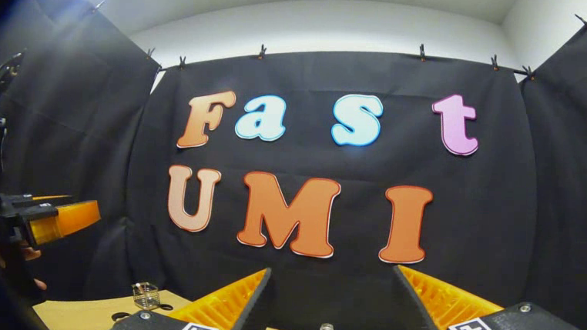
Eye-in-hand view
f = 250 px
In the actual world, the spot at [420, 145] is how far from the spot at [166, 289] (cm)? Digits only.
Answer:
124.8
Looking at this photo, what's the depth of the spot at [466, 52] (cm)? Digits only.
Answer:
129.2
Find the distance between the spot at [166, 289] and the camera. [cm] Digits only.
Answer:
89.0
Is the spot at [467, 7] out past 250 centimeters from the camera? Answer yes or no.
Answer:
no
